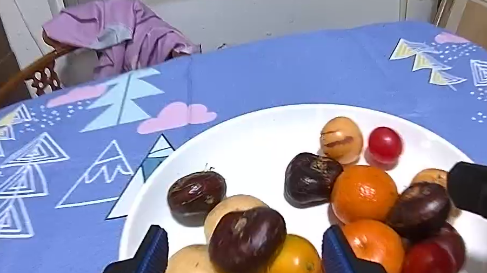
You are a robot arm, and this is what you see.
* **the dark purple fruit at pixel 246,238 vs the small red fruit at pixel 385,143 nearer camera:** dark purple fruit
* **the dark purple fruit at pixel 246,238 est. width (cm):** 3.4
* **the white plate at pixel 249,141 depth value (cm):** 28.0
